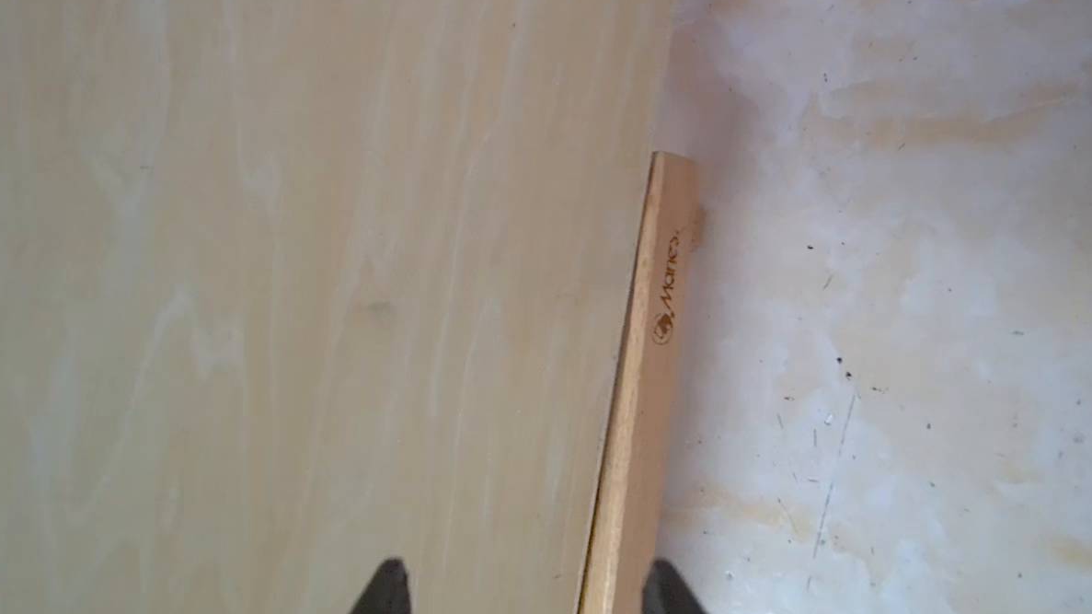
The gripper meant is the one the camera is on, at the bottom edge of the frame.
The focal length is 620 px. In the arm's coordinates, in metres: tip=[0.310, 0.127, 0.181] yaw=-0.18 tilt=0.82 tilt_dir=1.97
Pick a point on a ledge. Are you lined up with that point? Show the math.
Ledge: pixel (637, 457)
Where the gripper would land, going straight down: (745, 471)
Offset right in the picture ≈ -0.028 m
Offset up in the picture ≈ 0.007 m
Picture right, in the arm's axes = (cos(yaw), sin(yaw)) = (cos(-0.18), sin(-0.18)) = (0.984, -0.179)
Picture up, in the arm's axes = (-sin(yaw), cos(yaw)) = (0.179, 0.984)
Move = offset right * picture right + offset up * picture up = -0.028 * (0.984, -0.179) + 0.007 * (0.179, 0.984) = (-0.026, 0.012) m
Goal = tip + move = (0.310, 0.127) + (-0.026, 0.012) = (0.284, 0.139) m
Length of the move = sqrt((-0.026)^2 + 0.012^2) = 0.029 m
Lined up (within 0.02 m)? 0.029 >= 0.02, so no
